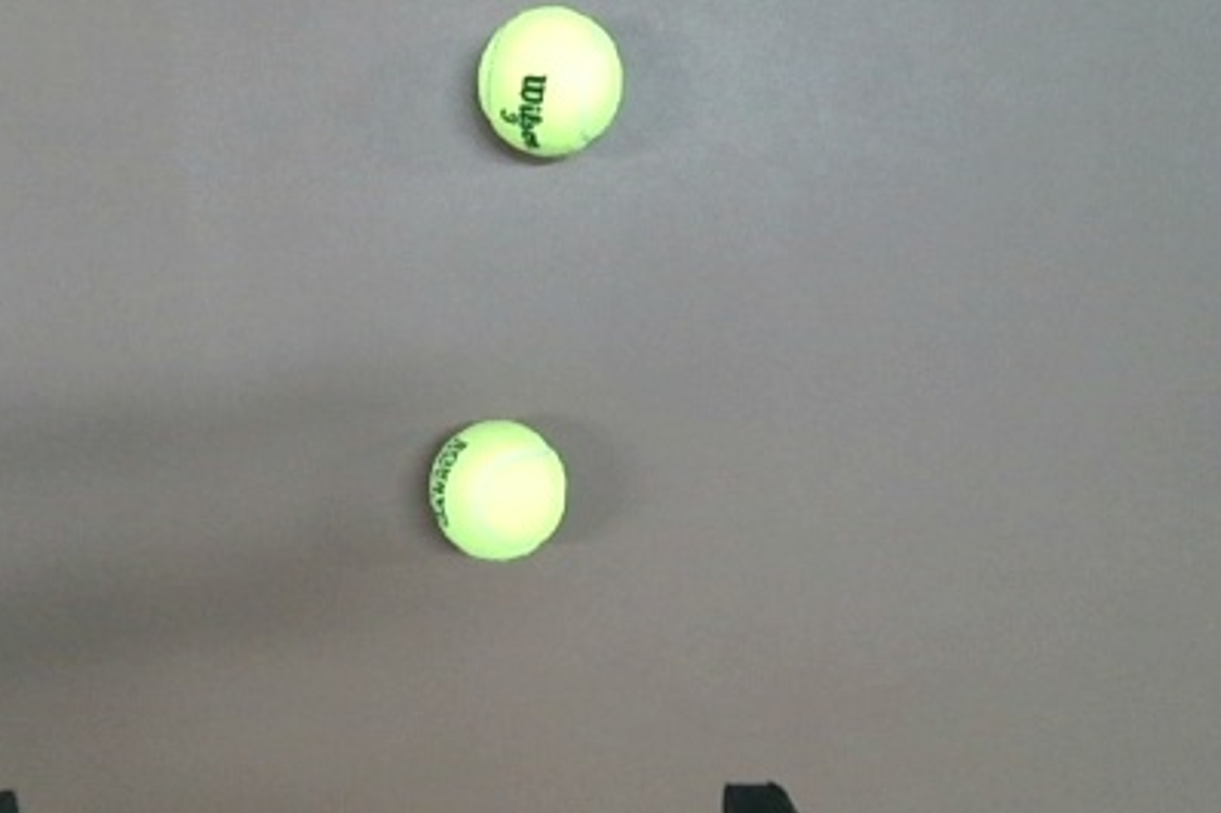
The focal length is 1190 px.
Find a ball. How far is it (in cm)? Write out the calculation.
Position in the image: (550, 65)
Edges: (550, 7), (550, 154)
Apparent size = 154 - 7 = 147 px
Real size ~ 6.6 cm
Distance = focal length * real size / apparent size = 1190 * 6.6 / 147 = 53.4 cm
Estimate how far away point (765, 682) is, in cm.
63.4
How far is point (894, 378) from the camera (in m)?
0.612
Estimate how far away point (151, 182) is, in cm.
59.9
